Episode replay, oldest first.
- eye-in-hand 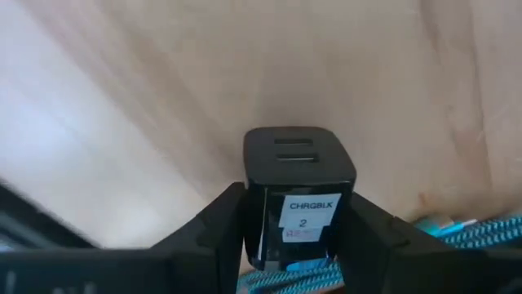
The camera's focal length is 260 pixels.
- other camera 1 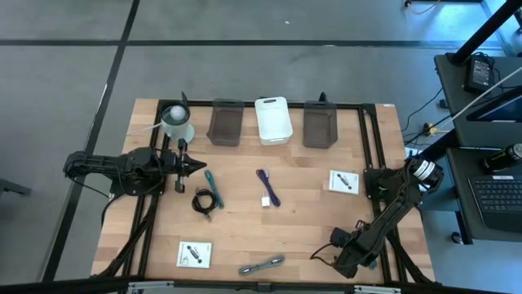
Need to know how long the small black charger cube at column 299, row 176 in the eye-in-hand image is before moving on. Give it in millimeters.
45

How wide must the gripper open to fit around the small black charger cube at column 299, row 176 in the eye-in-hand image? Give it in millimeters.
30

